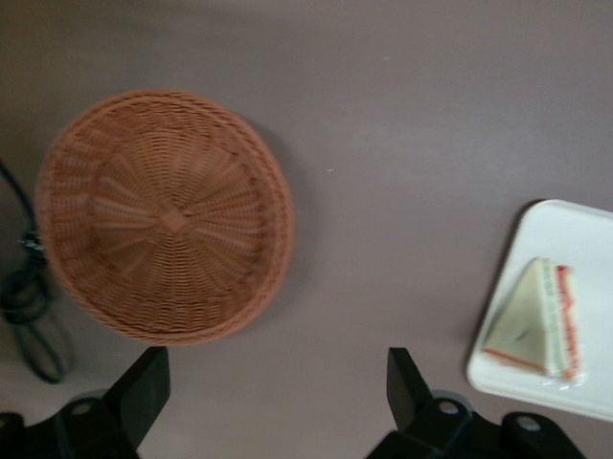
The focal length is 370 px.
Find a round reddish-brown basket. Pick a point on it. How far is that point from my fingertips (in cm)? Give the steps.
Where the fingertips would meet: at (281, 353), depth ≈ 16.3 cm
Round reddish-brown basket: at (165, 214), depth ≈ 45.9 cm
Ahead = object depth - fingertip depth = 45.9 - 16.3 = 29.6 cm
Right of the fingertips ≈ -16.6 cm
Down from the fingertips ≈ -7.7 cm
Straight-line distance = √(ahead² + right² + down²) = √(29.6² + (-16.6)² + (-7.7)²) = 34.8 cm
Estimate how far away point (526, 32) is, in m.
0.41
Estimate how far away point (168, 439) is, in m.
0.53
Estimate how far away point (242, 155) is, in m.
0.43
